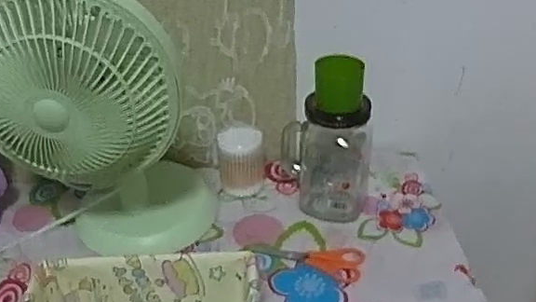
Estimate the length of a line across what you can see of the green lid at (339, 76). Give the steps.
Actual size ≈ 6.2 cm
Endpoints: (339, 54), (339, 114)
Size in the image = 114 − 54 = 60 px
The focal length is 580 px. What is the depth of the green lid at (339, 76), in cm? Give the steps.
Distance from the camera = focal length × actual size ÷ size in the image = 580 × 6.2 ÷ 60 = 59.9 cm
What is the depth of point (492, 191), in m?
0.845
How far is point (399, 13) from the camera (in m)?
0.663
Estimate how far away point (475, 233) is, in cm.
89.5
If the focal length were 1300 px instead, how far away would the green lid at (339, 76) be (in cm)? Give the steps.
Distance from the camera = focal length × actual size ÷ size in the image = 1300 × 6.2 ÷ 60 = 134.3 cm
